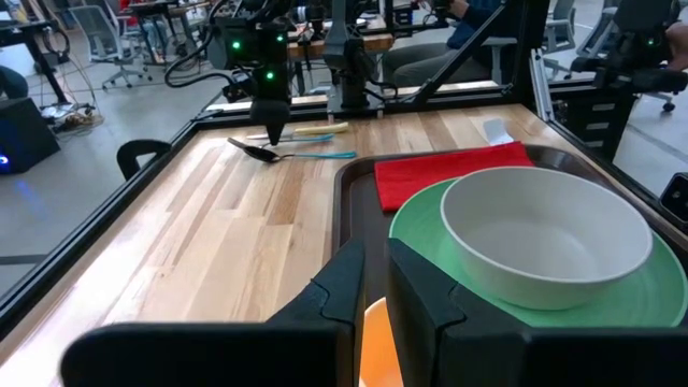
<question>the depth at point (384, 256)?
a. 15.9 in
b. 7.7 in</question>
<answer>a.</answer>
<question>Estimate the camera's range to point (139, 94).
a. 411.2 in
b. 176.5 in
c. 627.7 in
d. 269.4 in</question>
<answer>b.</answer>
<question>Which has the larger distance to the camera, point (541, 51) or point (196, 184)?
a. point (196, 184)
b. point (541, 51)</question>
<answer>b.</answer>
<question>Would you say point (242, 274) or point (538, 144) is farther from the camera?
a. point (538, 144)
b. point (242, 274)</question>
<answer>a.</answer>
